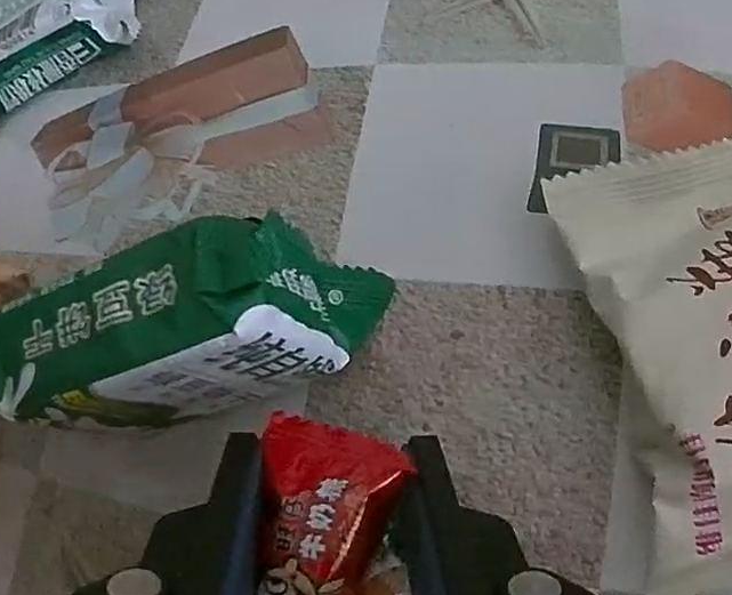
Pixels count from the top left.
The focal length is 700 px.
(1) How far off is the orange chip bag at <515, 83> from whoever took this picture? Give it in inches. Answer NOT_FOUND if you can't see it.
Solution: NOT_FOUND
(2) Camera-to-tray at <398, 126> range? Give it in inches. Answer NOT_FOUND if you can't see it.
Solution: NOT_FOUND
(3) Where in the image can you see a small red foil candy wrapper? Answer NOT_FOUND if you can't see it.
Solution: <322, 549>
(4) Checking: how far is the surface at <574, 235> from my camera right now? Give it in inches.
Solution: Maybe 5.4 in.
(5) distance from the green-and-white wafer packet at <175, 332> to the surface at <324, 57>? Give it in inches. Answer NOT_FOUND if you can't see it.
Solution: Estimated: 4.3 in.
